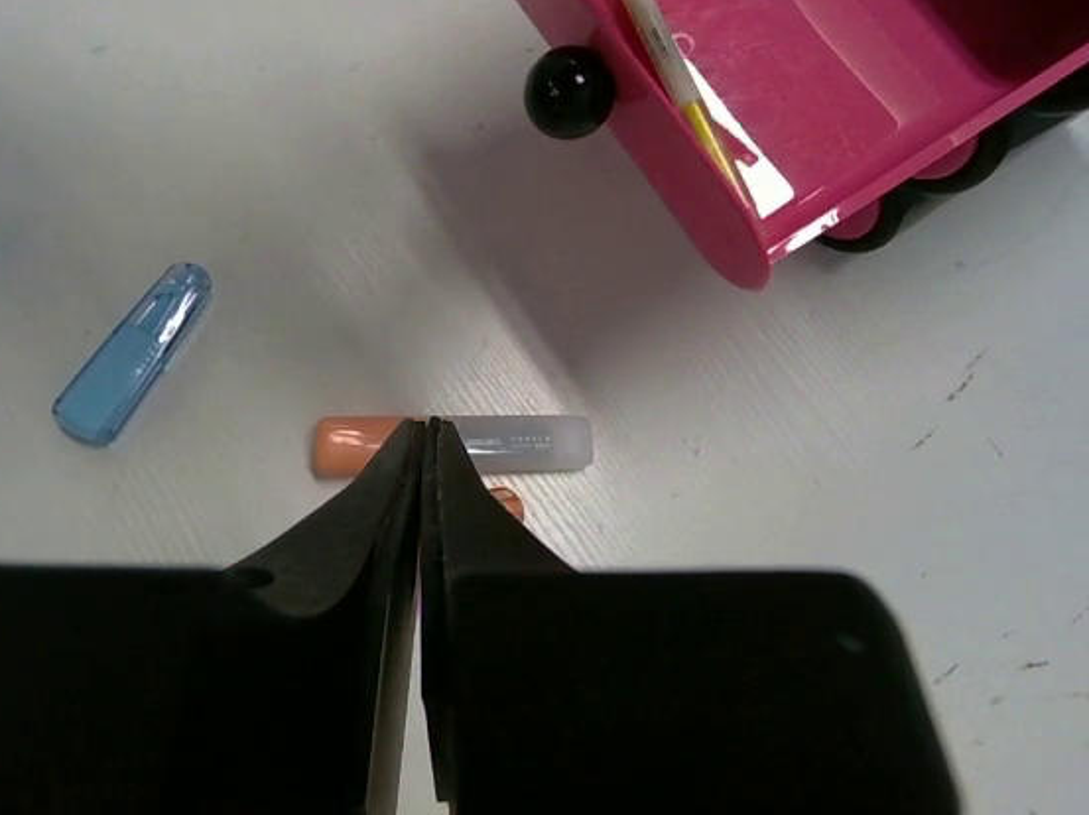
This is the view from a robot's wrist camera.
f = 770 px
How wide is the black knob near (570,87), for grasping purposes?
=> 29 mm
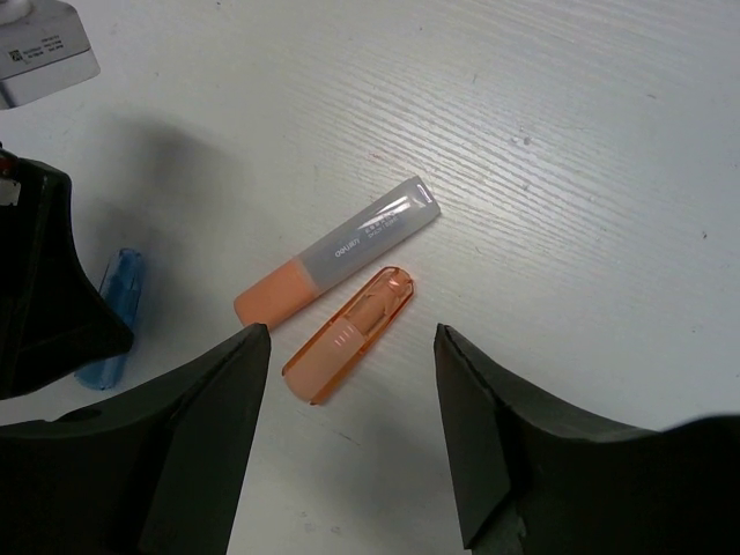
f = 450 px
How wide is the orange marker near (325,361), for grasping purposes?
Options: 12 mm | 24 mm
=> 24 mm
